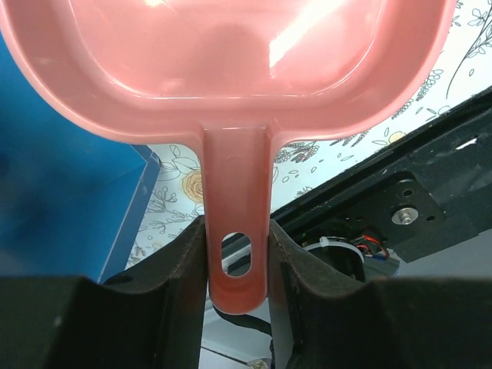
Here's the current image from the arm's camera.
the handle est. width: 26 millimetres
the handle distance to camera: 115 millimetres
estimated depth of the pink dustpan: 122 millimetres
